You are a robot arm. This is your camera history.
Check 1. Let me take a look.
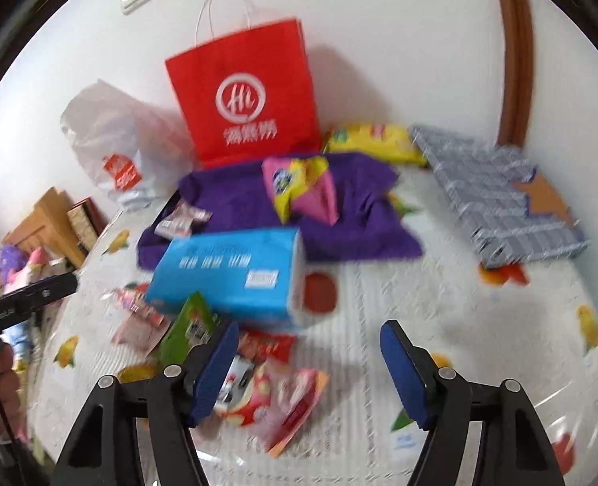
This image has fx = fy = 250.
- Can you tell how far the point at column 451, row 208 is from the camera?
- ~12.0 inches
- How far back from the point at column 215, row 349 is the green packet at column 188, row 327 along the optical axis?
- ~3.5 inches
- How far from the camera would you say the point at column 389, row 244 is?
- ~10.0 inches
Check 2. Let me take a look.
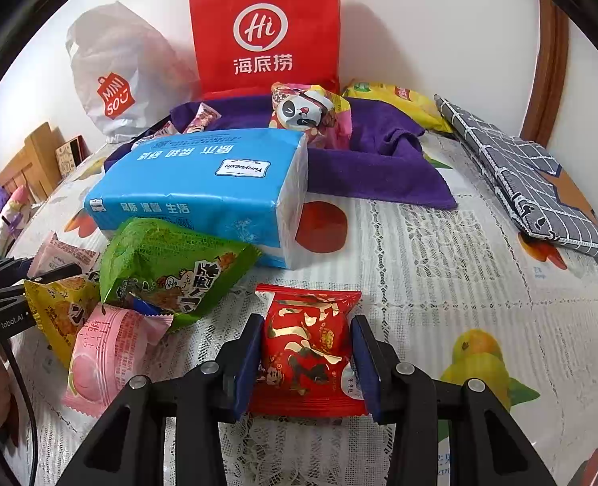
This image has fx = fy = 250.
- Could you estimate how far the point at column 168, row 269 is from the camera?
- ~4.0 inches
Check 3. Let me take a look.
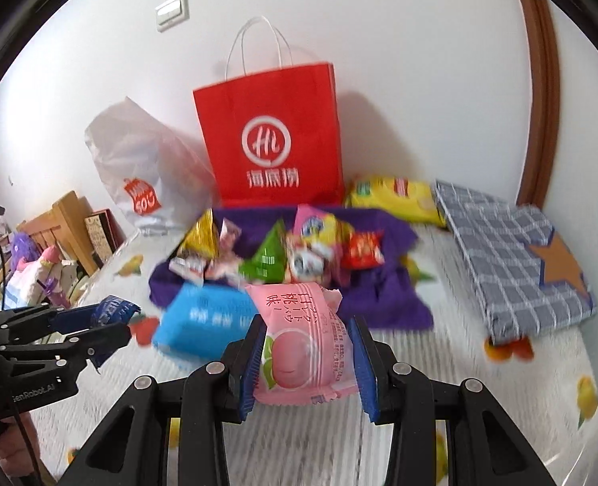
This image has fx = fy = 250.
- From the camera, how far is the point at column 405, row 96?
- ~15.0 inches
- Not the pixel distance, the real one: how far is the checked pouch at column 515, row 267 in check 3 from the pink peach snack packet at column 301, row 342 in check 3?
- ~13.9 inches
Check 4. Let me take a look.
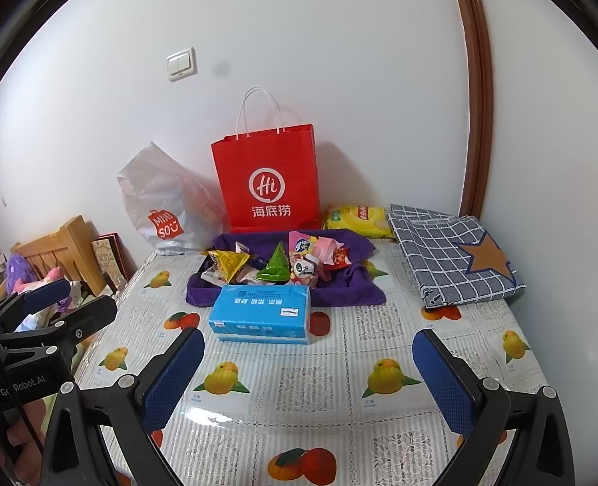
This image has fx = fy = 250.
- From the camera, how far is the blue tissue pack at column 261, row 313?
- ~13.9 inches
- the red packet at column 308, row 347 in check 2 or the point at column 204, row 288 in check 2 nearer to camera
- the red packet at column 308, row 347 in check 2
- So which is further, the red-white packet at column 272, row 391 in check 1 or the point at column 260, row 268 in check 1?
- the point at column 260, row 268 in check 1
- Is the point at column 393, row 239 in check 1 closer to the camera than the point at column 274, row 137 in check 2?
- nope
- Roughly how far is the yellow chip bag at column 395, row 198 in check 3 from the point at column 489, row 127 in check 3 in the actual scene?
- ~11.4 inches
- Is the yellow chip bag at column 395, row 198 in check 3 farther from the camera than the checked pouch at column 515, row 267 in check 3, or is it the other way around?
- the yellow chip bag
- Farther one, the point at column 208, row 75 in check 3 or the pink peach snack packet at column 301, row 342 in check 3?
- the point at column 208, row 75 in check 3
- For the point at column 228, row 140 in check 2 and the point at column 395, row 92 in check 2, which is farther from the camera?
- the point at column 395, row 92 in check 2
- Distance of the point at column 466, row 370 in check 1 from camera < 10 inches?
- yep
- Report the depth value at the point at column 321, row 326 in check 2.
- ~4.0 inches
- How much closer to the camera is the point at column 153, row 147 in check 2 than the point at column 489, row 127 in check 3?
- 8.0 inches
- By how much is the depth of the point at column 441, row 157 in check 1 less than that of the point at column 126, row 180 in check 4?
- 5.1 inches
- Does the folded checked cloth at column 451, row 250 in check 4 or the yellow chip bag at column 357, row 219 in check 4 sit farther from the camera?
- the yellow chip bag
